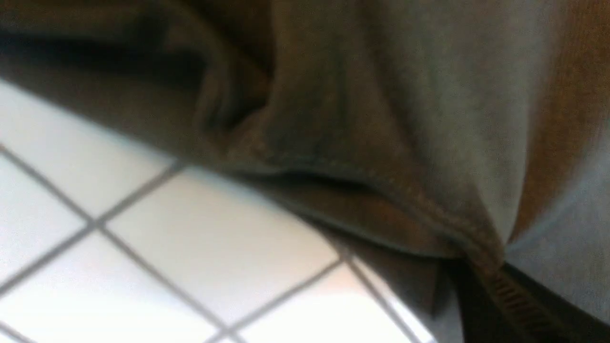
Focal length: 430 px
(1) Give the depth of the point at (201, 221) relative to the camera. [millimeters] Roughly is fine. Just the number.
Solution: 113
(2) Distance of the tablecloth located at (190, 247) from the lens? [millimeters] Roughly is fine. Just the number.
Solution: 115
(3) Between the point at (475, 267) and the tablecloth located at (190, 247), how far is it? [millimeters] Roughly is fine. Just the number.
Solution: 72
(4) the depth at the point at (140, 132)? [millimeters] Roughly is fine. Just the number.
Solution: 102
